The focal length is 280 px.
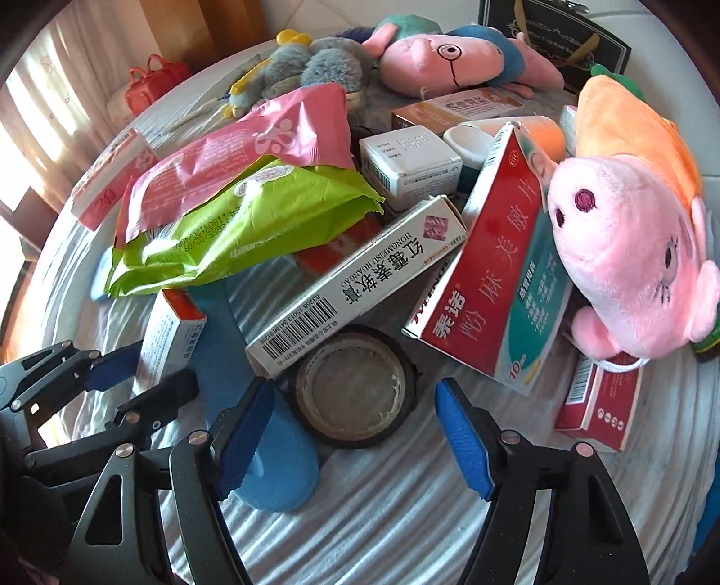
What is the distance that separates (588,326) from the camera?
0.098 meters

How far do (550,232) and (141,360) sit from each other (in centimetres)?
20.3

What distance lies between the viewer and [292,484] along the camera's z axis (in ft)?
0.321

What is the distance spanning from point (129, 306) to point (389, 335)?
0.165m

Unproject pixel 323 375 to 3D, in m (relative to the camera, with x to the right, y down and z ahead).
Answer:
(-0.016, 0.032, 0.121)

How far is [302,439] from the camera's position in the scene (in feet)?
0.352

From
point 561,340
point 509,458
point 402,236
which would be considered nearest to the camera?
point 509,458

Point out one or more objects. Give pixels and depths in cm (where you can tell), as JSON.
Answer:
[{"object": "pink plush pig", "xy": [629, 256]}, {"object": "red box", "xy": [500, 270], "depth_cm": 9.4}, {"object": "black tape roll", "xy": [356, 396], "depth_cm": 11.8}]

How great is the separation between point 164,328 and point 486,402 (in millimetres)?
149

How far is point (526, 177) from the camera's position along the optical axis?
95mm

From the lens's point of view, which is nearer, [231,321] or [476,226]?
[476,226]

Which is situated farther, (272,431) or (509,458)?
(272,431)

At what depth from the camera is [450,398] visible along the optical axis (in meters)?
0.095

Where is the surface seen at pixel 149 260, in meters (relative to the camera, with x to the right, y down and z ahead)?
(-0.110, -0.023, 0.115)

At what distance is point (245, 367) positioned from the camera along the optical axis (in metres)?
0.117

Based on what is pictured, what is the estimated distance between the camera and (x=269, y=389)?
4.08 inches

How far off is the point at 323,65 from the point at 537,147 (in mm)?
188

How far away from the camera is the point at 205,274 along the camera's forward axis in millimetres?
104
